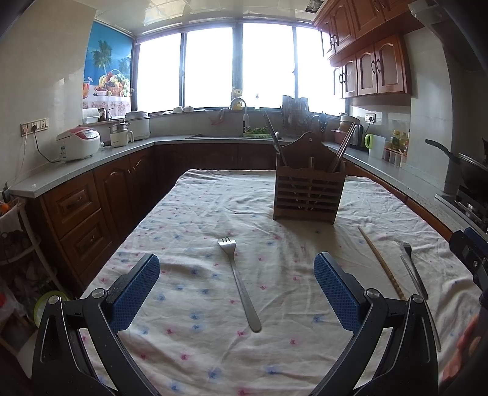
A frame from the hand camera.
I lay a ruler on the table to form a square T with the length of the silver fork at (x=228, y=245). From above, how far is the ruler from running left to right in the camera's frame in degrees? 20 degrees
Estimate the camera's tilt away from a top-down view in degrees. 66 degrees
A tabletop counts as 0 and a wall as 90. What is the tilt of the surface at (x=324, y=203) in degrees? 90 degrees
